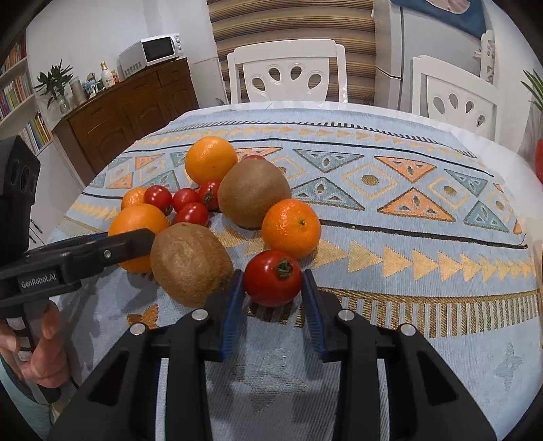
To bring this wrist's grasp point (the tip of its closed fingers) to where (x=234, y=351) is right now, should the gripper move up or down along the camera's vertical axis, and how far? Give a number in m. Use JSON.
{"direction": "down", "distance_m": 0.043}

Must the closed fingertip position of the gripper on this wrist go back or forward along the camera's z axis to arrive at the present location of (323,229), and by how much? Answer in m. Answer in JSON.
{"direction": "forward", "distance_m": 0.039}

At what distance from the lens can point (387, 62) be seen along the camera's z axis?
2.295ft

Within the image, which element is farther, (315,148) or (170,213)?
(315,148)

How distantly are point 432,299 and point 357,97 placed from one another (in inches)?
67.29

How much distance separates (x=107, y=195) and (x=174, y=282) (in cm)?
27.1

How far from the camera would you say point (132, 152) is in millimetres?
349

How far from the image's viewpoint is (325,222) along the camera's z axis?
172 millimetres

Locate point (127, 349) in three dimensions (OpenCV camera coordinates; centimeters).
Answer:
(-5.1, 4.4, 5.1)

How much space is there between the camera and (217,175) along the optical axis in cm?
20.5

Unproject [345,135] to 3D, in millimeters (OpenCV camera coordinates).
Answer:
(102, -121, 257)

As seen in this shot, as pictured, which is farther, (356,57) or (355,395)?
(356,57)

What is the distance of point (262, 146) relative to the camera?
0.859ft

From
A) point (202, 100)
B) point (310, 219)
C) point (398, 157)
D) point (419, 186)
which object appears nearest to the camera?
point (310, 219)

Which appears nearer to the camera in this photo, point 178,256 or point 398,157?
point 178,256

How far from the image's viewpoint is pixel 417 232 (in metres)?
0.15

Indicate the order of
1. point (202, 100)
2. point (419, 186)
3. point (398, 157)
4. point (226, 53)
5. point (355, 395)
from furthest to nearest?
point (202, 100)
point (226, 53)
point (398, 157)
point (419, 186)
point (355, 395)

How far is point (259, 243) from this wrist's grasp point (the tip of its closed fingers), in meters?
0.04

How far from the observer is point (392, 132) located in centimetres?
27.9

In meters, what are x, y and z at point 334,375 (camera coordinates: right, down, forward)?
(0.037, 0.088, 0.095)

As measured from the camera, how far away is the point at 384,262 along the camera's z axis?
14.0 cm

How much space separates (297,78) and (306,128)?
0.39 m

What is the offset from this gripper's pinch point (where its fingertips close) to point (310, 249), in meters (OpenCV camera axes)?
(0.025, -0.019, 0.010)

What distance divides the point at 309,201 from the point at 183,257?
0.404 ft

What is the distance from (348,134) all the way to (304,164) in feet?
0.31

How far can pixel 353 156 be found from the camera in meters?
0.23

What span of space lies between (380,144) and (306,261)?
19.6 cm
